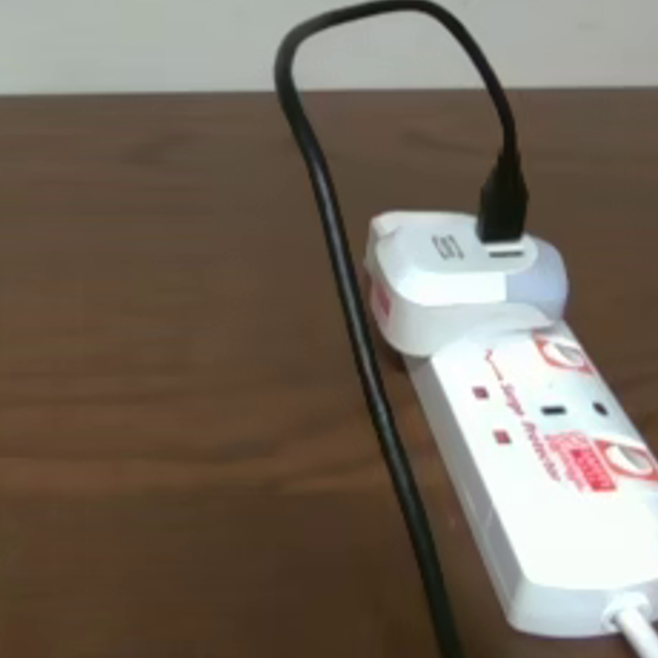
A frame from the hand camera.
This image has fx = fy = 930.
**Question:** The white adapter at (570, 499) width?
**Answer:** I'd say 6.5 centimeters.

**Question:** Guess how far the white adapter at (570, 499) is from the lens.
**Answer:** Depth: 28.3 centimeters.

